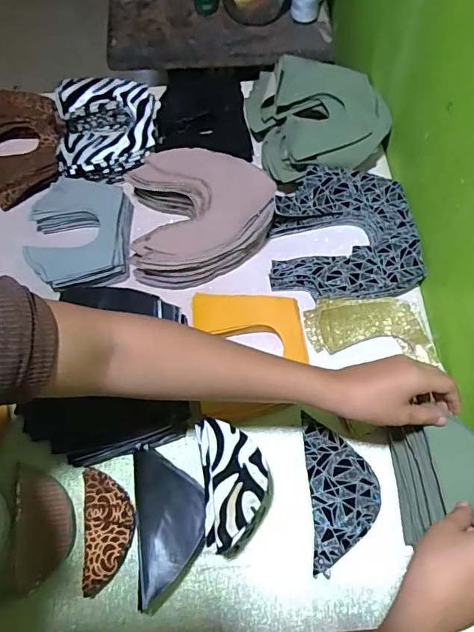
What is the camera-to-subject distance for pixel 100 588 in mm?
452

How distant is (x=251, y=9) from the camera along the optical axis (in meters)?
0.825

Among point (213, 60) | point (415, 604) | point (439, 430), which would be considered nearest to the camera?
point (415, 604)

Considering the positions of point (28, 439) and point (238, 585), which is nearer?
point (238, 585)

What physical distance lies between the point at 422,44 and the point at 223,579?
652 mm

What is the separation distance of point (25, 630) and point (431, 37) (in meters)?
0.764

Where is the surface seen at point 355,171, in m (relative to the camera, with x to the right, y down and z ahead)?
(0.160, -0.195, 0.643)

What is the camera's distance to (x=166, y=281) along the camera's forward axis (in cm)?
61.1

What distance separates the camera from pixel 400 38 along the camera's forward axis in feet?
2.170

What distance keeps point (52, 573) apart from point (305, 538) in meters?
0.259

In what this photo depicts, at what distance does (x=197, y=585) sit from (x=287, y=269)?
0.372 metres

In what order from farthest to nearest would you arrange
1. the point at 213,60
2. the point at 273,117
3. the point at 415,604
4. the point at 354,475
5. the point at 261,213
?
1. the point at 213,60
2. the point at 273,117
3. the point at 261,213
4. the point at 354,475
5. the point at 415,604

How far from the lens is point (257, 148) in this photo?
0.715 meters

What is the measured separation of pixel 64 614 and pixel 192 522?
0.152 metres

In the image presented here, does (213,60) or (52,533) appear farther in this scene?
(213,60)

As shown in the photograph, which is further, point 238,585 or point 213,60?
point 213,60

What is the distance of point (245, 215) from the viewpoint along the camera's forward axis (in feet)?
1.937

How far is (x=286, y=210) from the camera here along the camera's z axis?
2.019 ft

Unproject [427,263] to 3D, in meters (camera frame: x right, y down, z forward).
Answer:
(0.236, -0.064, 0.583)

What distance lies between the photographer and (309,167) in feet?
2.087

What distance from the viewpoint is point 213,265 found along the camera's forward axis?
23.56 inches

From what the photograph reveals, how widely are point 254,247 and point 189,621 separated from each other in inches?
16.73

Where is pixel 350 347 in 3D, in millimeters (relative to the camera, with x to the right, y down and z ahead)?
(138, 39, 572)
